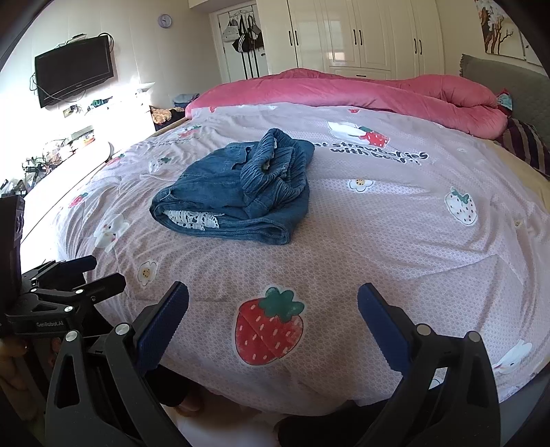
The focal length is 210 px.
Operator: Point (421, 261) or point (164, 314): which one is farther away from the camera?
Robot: point (421, 261)
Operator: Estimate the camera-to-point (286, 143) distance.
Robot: around 25.9 cm
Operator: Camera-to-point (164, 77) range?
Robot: around 178.0 cm
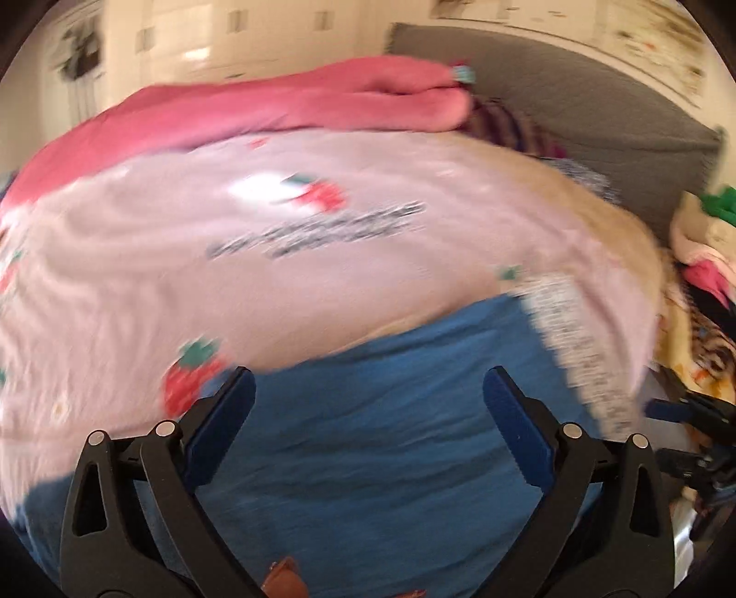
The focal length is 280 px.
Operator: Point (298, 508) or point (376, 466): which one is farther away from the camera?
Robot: point (376, 466)
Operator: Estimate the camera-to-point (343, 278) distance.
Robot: around 26.0 cm
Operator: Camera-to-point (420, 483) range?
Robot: around 13.3 cm
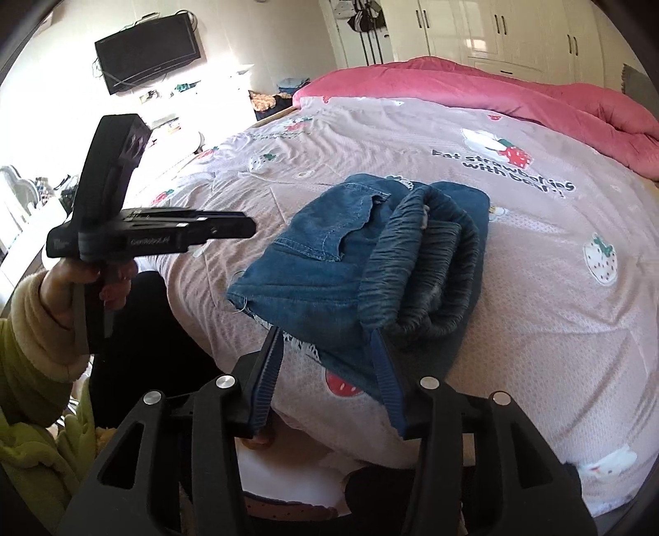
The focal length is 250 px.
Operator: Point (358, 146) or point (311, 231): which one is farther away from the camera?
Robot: point (358, 146)
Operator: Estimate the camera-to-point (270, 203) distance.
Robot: around 35.4 cm
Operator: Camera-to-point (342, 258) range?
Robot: around 17.1 cm
